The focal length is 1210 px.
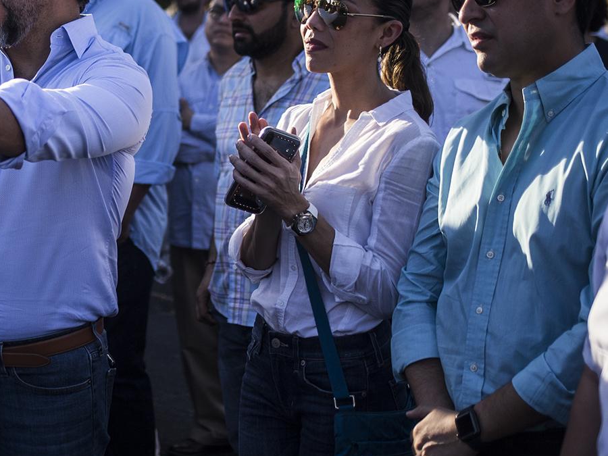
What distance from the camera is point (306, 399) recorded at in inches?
125

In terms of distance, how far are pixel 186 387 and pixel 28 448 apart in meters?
4.25

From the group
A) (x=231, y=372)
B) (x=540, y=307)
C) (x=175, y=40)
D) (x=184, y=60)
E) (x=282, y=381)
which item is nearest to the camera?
(x=540, y=307)

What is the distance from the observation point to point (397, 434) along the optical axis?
119 inches

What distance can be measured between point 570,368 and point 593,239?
0.93 feet

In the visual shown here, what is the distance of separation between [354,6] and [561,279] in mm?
1147

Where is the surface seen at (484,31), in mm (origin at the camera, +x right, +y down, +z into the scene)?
(402, -442, 2799)

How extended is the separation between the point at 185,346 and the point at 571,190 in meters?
3.77

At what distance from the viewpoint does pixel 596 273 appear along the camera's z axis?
2377mm

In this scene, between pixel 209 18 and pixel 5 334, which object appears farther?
pixel 209 18

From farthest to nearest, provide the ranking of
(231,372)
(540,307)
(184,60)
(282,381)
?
(184,60)
(231,372)
(282,381)
(540,307)

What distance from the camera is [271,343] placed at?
3.27 meters

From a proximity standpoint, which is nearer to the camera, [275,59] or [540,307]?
[540,307]

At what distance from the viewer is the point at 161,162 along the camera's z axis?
5.30 metres

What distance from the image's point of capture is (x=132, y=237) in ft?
17.0

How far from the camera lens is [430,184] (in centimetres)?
310

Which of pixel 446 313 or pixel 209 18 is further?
pixel 209 18

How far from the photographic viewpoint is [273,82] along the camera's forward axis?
4952mm

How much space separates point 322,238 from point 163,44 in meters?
2.60

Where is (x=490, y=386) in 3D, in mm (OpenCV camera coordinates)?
(398, 340, 2677)

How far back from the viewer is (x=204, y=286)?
15.7 ft

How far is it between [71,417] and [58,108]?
85 centimetres

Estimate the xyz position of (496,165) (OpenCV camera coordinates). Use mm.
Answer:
(430, -141, 2805)
